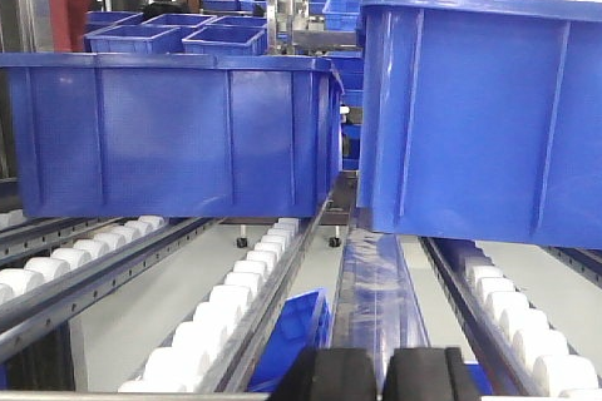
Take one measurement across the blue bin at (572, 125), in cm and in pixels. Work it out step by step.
Physical span ≈ 17.4 cm
Endpoints: (562, 245), (583, 1)
Span in pixels = sqrt((583 - 562)^2 + (245 - 1)^2) = 245 px
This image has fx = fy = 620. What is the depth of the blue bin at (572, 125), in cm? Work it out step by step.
Distance = focal length * physical span / span in pixels = 620 * 17.4 / 245 = 44.0 cm
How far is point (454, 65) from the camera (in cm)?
42.7
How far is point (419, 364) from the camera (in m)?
0.099
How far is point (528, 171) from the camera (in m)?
0.455
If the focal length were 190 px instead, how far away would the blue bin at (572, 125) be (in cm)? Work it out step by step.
Distance = focal length * physical span / span in pixels = 190 * 17.4 / 245 = 13.5 cm
